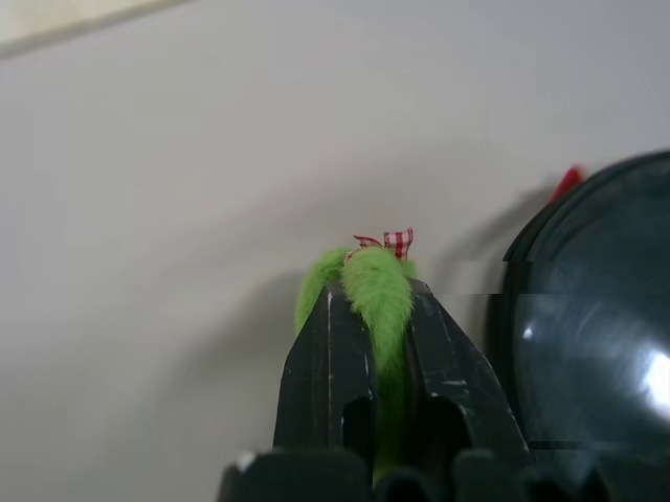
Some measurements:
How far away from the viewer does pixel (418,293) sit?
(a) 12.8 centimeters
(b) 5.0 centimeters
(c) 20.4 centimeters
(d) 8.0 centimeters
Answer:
d
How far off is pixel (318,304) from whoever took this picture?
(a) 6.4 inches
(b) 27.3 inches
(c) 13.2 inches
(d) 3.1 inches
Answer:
d
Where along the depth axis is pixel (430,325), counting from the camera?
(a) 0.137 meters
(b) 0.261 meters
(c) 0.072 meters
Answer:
c
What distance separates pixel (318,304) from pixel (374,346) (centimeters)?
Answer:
1.5 centimeters
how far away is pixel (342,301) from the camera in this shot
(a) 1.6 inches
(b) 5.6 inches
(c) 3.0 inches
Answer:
c
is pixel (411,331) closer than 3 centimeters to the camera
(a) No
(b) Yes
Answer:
a
